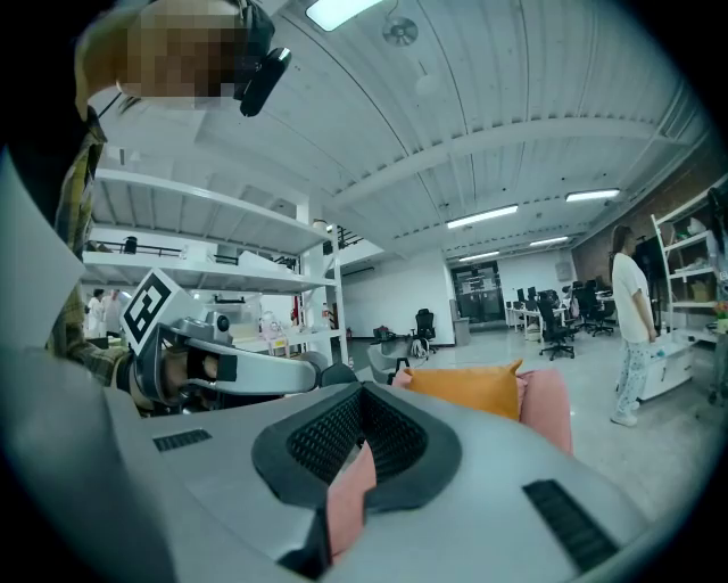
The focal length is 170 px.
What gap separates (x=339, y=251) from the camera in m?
4.92

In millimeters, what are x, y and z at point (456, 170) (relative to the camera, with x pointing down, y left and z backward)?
(-1553, -1140, -1674)

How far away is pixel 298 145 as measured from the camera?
1.41 meters

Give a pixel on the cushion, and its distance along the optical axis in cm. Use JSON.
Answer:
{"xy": [465, 386], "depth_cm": 42.2}

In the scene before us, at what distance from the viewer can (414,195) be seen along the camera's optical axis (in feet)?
8.10

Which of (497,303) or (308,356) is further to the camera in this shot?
(497,303)

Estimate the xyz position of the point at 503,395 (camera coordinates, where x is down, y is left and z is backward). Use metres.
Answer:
(0.271, -0.385, -0.357)

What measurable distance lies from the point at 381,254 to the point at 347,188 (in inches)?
96.83

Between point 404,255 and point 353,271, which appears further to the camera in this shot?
point 353,271

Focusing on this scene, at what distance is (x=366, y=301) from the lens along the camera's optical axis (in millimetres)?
5513

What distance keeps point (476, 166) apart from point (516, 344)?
379.2 cm

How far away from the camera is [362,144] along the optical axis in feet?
4.94

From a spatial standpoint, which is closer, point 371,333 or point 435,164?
point 435,164

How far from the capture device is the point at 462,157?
64.37 inches

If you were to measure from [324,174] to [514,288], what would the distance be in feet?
20.29

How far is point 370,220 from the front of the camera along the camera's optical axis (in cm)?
317.4

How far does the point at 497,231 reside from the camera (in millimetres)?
3756

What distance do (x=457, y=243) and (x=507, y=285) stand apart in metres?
2.33
